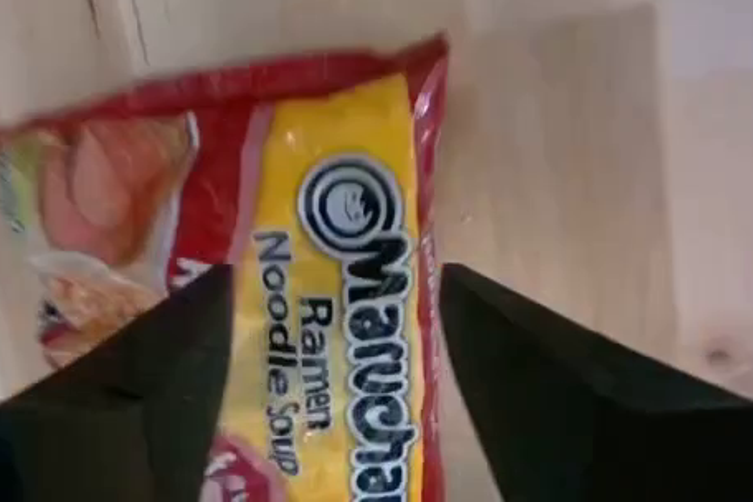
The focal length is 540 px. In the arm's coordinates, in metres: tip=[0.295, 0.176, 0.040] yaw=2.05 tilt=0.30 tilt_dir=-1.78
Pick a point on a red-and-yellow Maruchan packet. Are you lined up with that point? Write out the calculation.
Red-and-yellow Maruchan packet: at (271, 222)
Where the gripper would land: (359, 273)
Gap right in the image ≈ -0.020 m
Gap up in the image ≈ 0.011 m
Image right, in the arm's axes = (cos(yaw), sin(yaw)) = (cos(2.05), sin(2.05)) = (-0.461, 0.887)
Image up, in the arm's axes = (-sin(yaw), cos(yaw)) = (-0.887, -0.461)
Move = gap right * image right + gap up * image up = -0.020 * (-0.461, 0.887) + 0.011 * (-0.887, -0.461) = (-0.001, -0.023) m
Target = tip + move = (0.295, 0.176) + (-0.001, -0.023) = (0.294, 0.153) m
Distance to move = sqrt((-0.001)^2 + (-0.023)^2) = 0.023 m
Lined up (within 0.02 m)? 0.023 >= 0.02, so no
